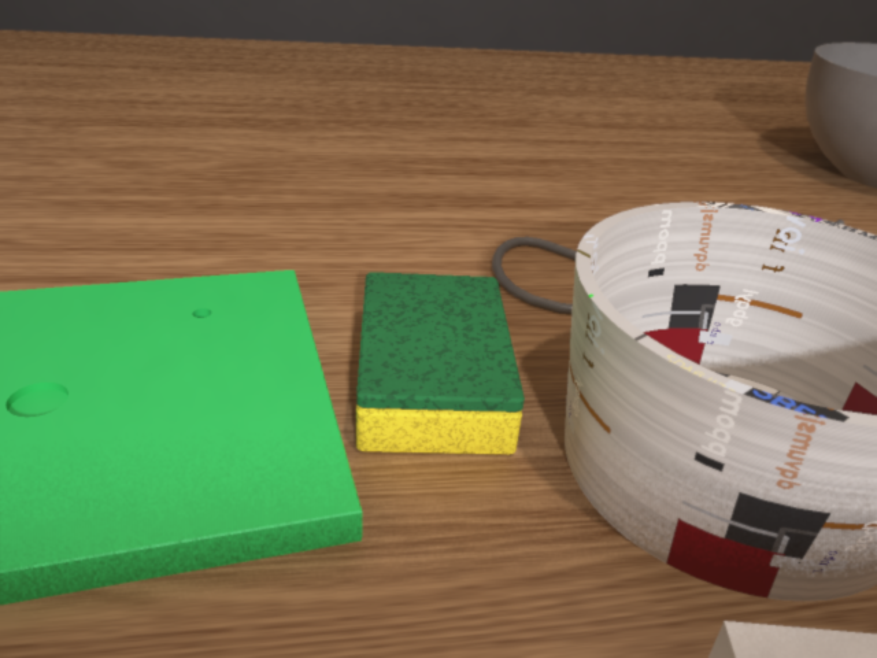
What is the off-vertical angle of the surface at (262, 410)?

approx. 90 degrees

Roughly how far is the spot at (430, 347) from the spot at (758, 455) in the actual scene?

approx. 121 mm

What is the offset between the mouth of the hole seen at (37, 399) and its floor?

approx. 3 mm

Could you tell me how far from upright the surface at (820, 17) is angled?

approx. 0 degrees

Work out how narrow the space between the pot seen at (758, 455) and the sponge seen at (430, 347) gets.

approx. 15 mm

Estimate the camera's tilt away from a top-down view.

approx. 58 degrees

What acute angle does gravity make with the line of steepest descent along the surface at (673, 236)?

approx. 6 degrees

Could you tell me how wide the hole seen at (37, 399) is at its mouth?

approx. 19 mm

